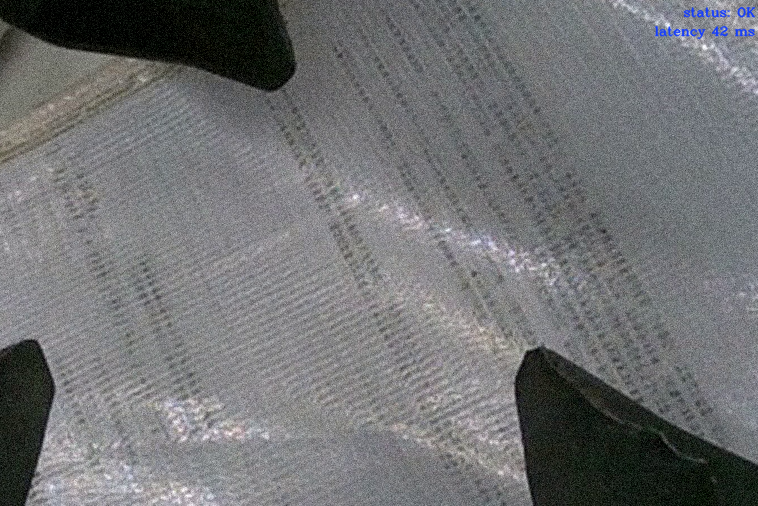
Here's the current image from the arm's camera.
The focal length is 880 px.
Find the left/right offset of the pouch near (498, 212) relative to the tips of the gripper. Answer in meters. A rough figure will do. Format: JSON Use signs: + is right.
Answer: {"right_m": 0.06}
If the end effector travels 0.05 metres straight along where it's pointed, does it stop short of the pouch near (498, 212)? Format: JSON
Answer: {"estimate": true}
